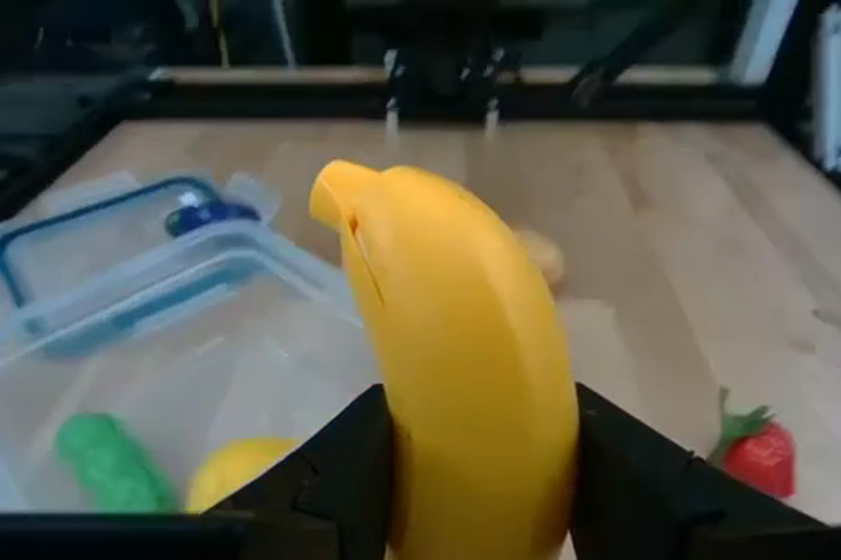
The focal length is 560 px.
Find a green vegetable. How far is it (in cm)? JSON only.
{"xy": [119, 476], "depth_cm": 23.5}
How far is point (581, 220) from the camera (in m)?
0.45
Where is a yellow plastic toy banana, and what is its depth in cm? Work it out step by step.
Pixel: (449, 290)
Edge pixels: (388, 396), (568, 362)
Apparent size = √((568 − 388)² + (396 − 362)²) = 183 px
True size ≈ 2.7 cm
Depth = focal length × true size ÷ apparent size = 560 × 2.7 ÷ 183 = 8.3 cm
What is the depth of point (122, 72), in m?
2.74
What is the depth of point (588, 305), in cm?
36.7
